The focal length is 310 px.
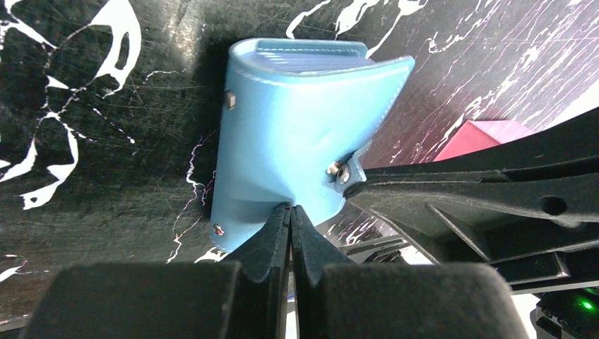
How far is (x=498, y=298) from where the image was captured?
1.22 inches

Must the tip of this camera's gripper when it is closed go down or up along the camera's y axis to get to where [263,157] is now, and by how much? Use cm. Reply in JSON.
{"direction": "up", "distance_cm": 2.3}

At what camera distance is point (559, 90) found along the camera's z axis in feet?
1.537

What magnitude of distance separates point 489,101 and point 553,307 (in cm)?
19.1

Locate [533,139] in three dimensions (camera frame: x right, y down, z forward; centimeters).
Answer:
(10.8, -1.5, 13.6)

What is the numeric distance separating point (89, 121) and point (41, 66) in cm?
2.0

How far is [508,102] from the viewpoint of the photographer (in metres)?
0.352

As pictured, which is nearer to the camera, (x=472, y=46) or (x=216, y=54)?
(x=216, y=54)

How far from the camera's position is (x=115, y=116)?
0.318 feet

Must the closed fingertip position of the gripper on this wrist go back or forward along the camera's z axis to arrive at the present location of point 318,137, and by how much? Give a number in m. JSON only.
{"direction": "back", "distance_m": 0.033}

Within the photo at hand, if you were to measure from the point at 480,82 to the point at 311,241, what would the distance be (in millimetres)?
245

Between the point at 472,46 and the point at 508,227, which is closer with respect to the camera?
the point at 508,227

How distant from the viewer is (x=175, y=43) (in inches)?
3.63

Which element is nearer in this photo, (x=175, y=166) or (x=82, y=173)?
(x=82, y=173)

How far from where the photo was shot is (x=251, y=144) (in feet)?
0.365

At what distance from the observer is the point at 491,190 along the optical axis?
12.9cm

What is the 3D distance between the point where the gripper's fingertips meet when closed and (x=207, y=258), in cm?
8.1

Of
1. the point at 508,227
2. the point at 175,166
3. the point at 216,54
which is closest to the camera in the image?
the point at 216,54

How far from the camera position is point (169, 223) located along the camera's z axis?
15.0 centimetres

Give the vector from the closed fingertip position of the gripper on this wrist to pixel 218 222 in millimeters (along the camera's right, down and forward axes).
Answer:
(-35, 7, 2)

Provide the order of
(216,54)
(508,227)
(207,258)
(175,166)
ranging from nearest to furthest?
(216,54), (175,166), (508,227), (207,258)

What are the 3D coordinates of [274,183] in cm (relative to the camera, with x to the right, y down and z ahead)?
(-0.8, 0.5, 12.7)

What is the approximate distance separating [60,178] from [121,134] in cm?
2.5

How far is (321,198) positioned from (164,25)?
0.328 feet

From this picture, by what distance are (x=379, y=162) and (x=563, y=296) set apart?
0.519ft

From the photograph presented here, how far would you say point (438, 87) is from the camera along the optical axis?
0.711ft

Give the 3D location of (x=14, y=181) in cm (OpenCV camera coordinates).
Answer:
(-8.6, 0.3, 9.3)
